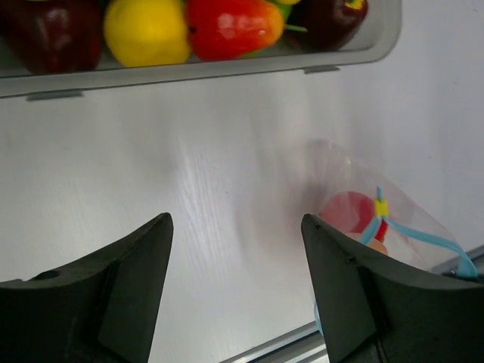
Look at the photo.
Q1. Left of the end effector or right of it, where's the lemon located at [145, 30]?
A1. Left.

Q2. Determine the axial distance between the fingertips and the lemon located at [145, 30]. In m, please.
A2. Approx. 0.161 m.

